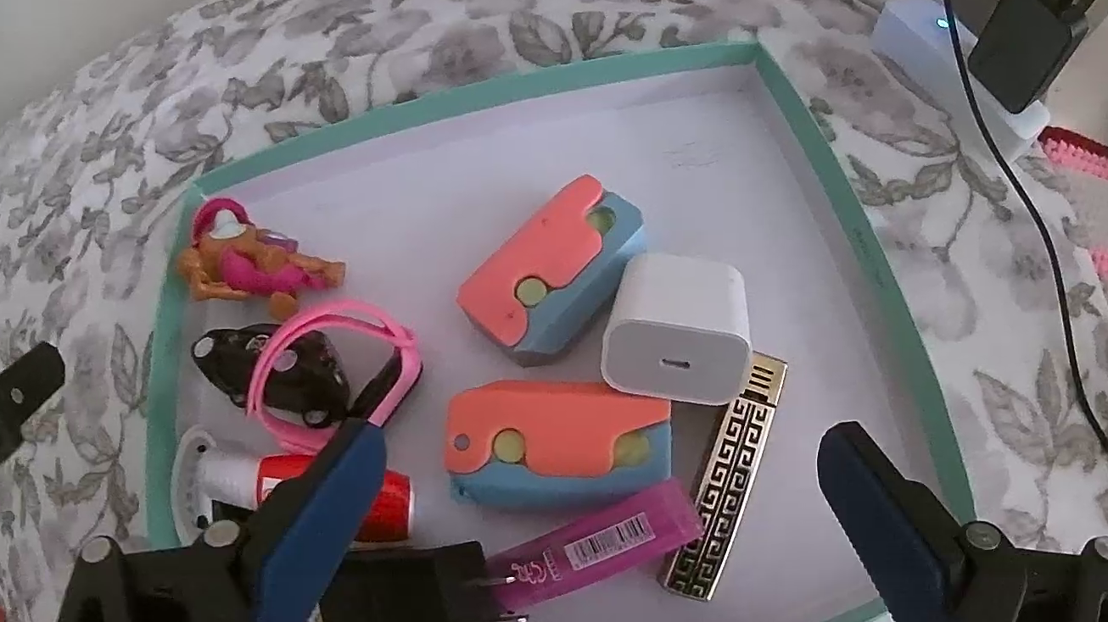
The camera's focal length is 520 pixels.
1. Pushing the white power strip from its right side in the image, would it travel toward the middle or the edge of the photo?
the middle
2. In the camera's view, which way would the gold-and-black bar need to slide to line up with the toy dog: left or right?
left
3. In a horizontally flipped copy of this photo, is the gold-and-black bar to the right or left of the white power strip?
right
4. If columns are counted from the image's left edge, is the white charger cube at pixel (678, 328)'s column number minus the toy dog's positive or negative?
positive
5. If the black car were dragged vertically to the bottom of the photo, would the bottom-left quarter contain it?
yes
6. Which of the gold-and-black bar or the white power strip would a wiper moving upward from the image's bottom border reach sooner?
the gold-and-black bar
